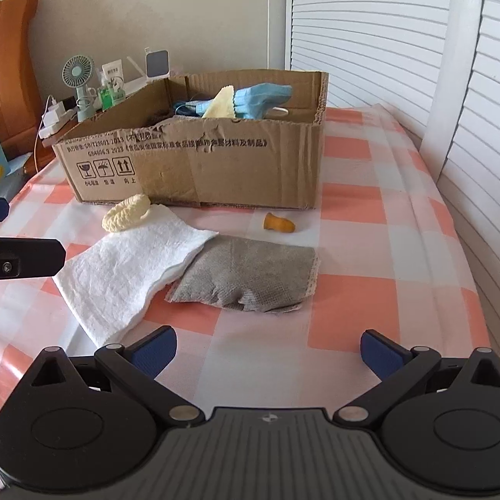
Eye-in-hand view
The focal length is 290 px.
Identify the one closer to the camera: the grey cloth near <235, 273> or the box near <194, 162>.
The grey cloth, I think.

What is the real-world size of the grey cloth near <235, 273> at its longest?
It's 80 mm long.

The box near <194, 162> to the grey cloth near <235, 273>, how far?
96 mm

